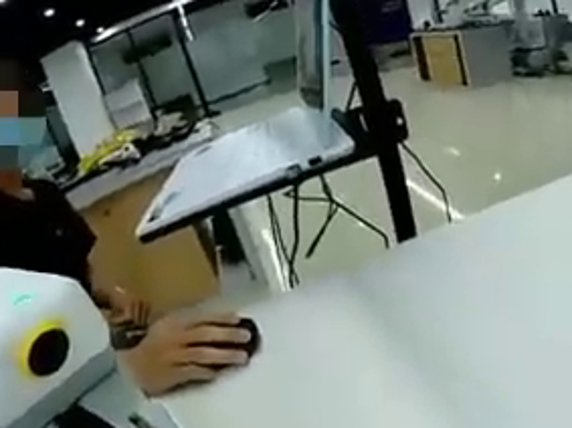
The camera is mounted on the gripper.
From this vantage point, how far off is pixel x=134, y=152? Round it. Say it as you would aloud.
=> six feet
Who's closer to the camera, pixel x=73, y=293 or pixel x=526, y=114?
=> pixel x=73, y=293
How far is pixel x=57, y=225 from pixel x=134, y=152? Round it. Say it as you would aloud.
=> four feet
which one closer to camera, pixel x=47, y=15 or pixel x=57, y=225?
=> pixel x=57, y=225
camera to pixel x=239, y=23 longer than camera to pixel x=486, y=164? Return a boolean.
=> true
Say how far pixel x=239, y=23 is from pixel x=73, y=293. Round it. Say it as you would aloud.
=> nineteen feet
